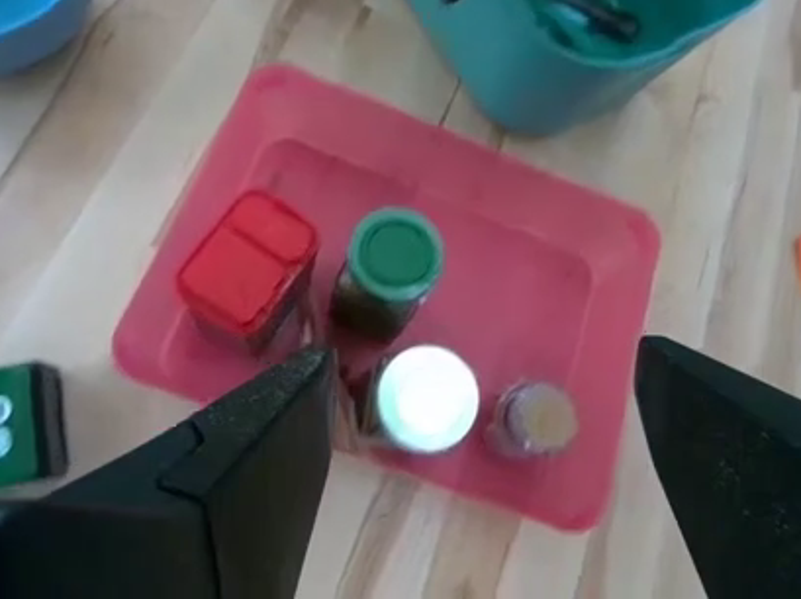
**Question:** If someone said the small spice jar at (533, 429) is to the right of the green-lidded jar at (394, 259) in this photo, would they be right?
A: no B: yes
**Answer:** B

**Question:** If a visual-servo error is the small spice jar at (533, 429)'s pixel position minus the green-lidded jar at (394, 259)'s, does the x part of that error point right or left?
A: left B: right
**Answer:** B

**Question:** Which image half, left or right, should the arm drop a lid in so it shares a side with the red-lidded container at (241, 276)?
A: right B: left
**Answer:** B

